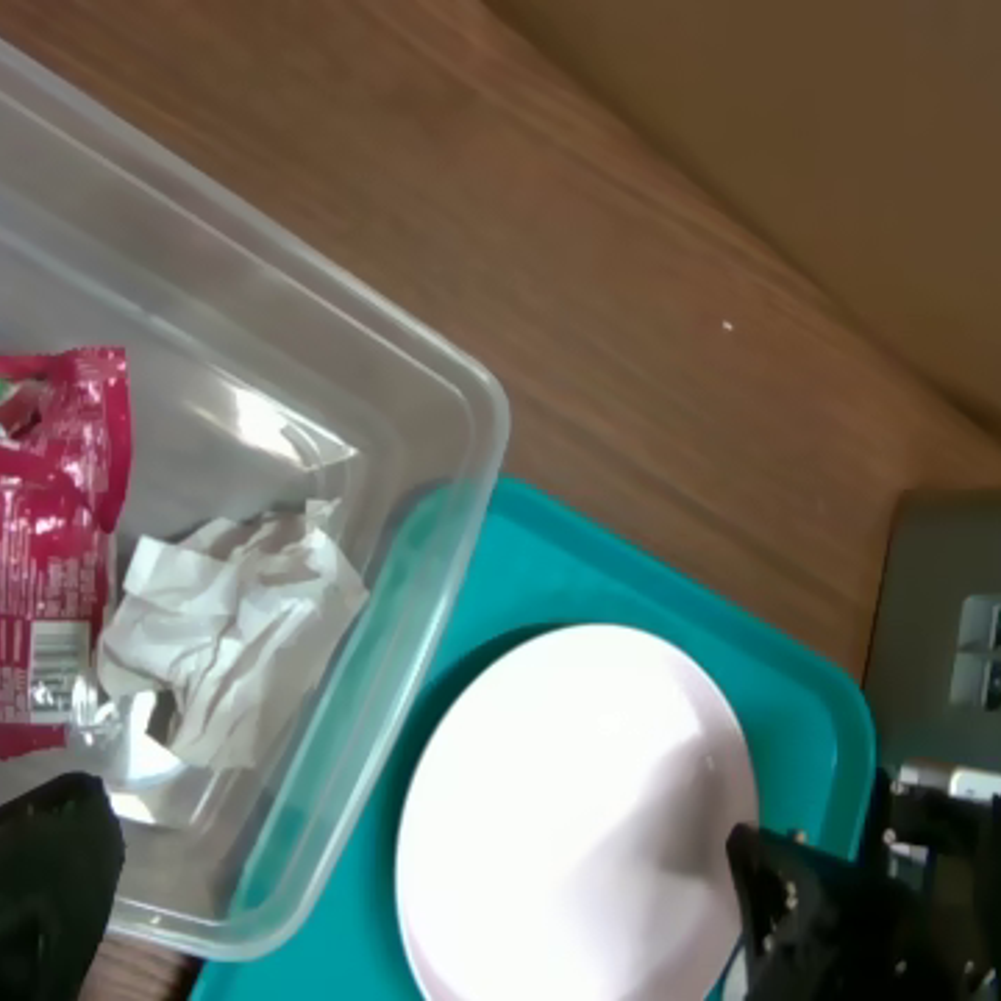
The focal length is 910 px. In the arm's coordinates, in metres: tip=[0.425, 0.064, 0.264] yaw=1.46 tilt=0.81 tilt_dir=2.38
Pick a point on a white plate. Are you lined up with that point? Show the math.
White plate: at (582, 793)
Spot straight below the gripper: (152, 696)
Offset right in the image ≈ 0.185 m
Offset up in the image ≈ -0.046 m
Image right, in the arm's axes = (cos(yaw), sin(yaw)) = (cos(1.46), sin(1.46)) = (0.111, 0.994)
Image up, in the arm's axes = (-sin(yaw), cos(yaw)) = (-0.994, 0.111)
Move = offset right · image right + offset up · image up = 0.185 · (0.111, 0.994) + (-0.046) · (-0.994, 0.111) = (0.066, 0.179) m
Target = tip + move = (0.425, 0.064) + (0.066, 0.179) = (0.491, 0.243) m
Distance to move = √(0.066² + 0.179²) = 0.191 m
Lined up (within 0.02 m)? 0.191 ≥ 0.02, so no
